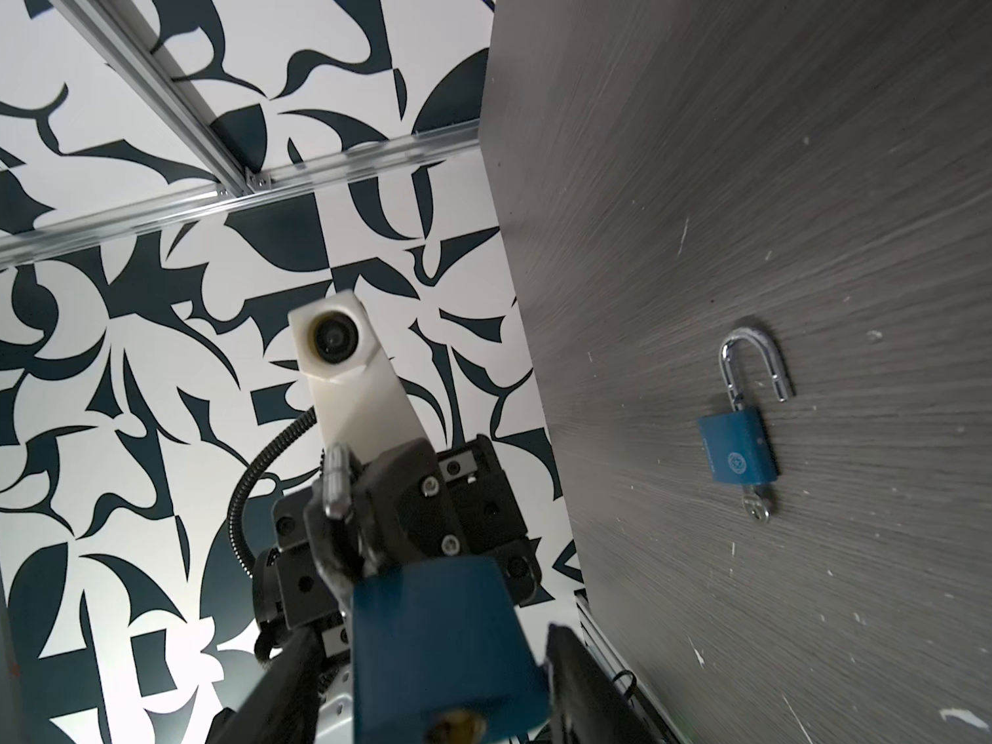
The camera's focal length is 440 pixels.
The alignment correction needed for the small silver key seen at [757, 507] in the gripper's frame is 0.167 m right and 0.059 m down.
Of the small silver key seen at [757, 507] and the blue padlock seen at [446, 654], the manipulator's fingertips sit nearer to the blue padlock.
